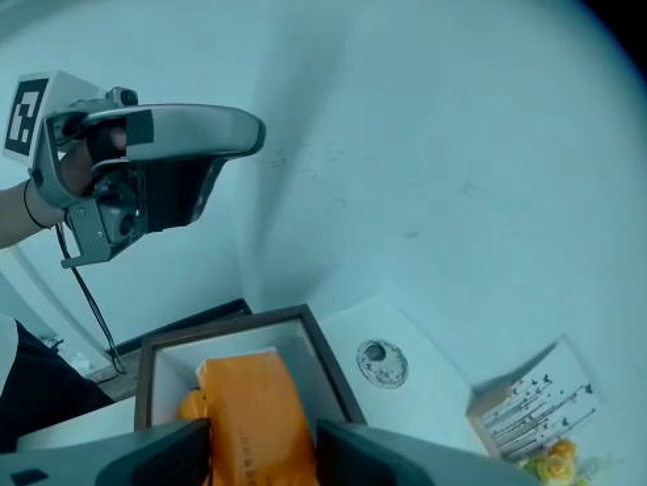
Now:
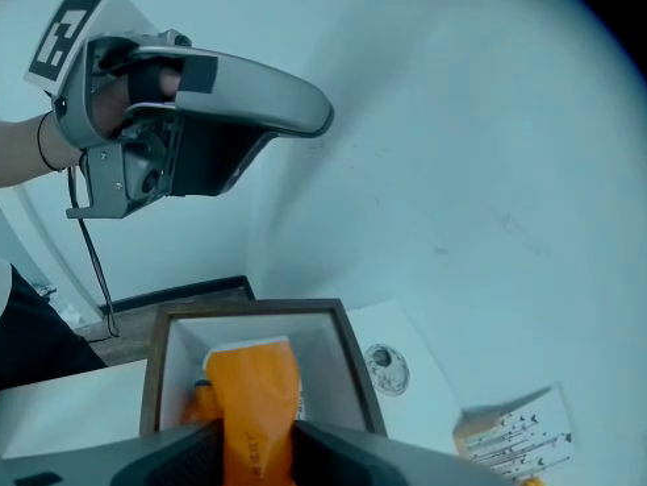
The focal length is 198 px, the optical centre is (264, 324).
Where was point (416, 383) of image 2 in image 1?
[416, 371]
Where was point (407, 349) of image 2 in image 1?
[401, 340]
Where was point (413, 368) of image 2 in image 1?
[410, 356]
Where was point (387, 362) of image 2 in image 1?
[382, 356]
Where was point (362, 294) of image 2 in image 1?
[349, 294]
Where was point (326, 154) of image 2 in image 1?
[290, 168]
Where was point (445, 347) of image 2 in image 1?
[439, 328]
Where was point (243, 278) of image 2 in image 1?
[241, 301]
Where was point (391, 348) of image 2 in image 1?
[384, 341]
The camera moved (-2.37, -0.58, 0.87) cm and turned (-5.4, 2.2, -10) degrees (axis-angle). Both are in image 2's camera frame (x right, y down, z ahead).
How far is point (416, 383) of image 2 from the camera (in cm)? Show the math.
Match in image 1: (416, 371)
Lens distortion: too large to triangulate
Depth ≈ 21.2 cm
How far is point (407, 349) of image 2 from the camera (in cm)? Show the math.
Match in image 1: (401, 340)
Lens distortion: too large to triangulate
Depth ≈ 23.6 cm
